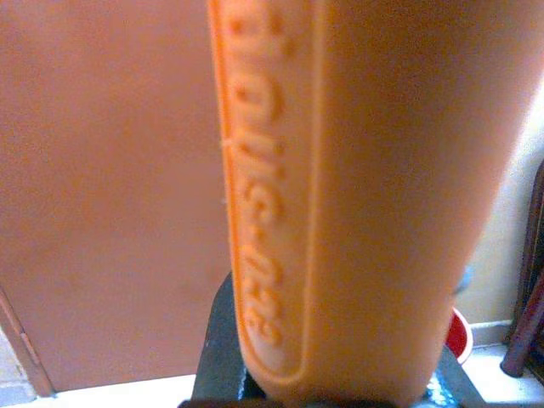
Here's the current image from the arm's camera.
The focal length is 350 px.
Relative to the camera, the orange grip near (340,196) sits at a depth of 6 centimeters.
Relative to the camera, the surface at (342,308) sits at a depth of 6 centimeters.
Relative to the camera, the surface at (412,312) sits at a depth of 6 centimeters.
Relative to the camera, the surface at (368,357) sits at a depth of 6 centimeters.
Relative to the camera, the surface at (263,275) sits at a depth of 7 centimeters.
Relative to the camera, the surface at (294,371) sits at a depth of 7 centimeters.
